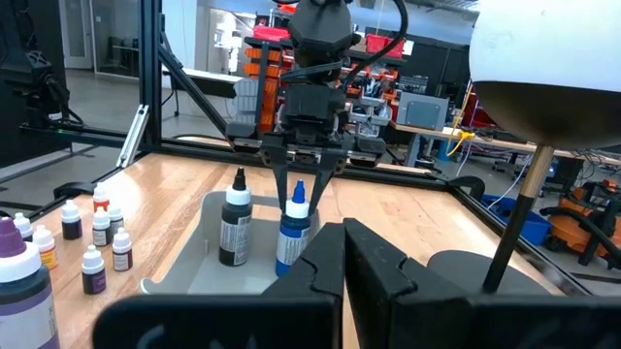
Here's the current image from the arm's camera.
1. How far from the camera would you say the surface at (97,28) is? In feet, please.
~14.9 ft
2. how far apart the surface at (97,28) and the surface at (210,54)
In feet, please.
~5.4 ft
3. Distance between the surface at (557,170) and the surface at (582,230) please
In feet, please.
~4.3 ft
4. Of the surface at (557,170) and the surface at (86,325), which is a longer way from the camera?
the surface at (557,170)
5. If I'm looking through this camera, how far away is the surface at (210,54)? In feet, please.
~15.2 ft
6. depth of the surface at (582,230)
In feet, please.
~7.5 ft
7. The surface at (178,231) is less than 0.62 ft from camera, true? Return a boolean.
false
